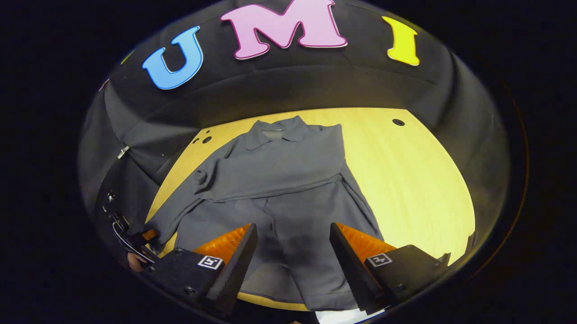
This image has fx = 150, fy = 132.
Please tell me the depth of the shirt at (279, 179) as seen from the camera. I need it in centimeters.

Seen from the camera, the shirt at (279, 179) lies at a depth of 34.2 cm.

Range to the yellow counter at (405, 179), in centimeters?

Measured from the camera, the yellow counter at (405, 179) is 27.8 cm away.

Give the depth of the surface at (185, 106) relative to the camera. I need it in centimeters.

From the lens, the surface at (185, 106) is about 51.0 cm away.

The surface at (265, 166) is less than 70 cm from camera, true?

yes

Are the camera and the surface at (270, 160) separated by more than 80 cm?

no

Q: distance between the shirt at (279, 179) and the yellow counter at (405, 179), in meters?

The straight-line distance between the shirt at (279, 179) and the yellow counter at (405, 179) is 0.323 m.

